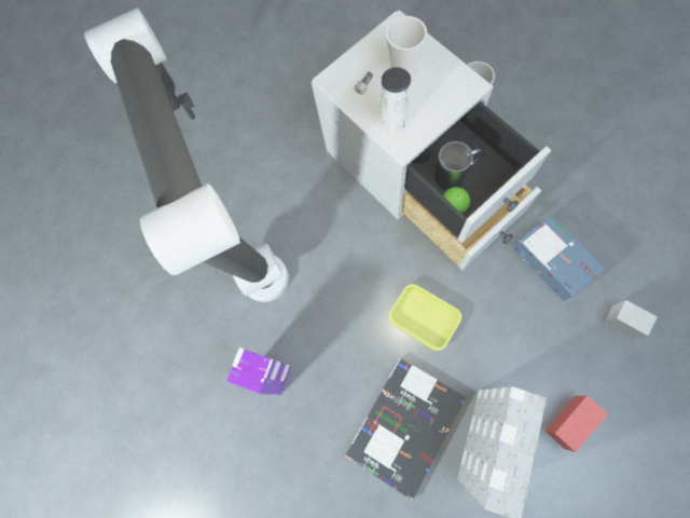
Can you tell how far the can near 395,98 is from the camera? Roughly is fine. about 0.86 meters
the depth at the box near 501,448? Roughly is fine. about 0.78 meters
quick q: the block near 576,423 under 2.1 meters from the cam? yes
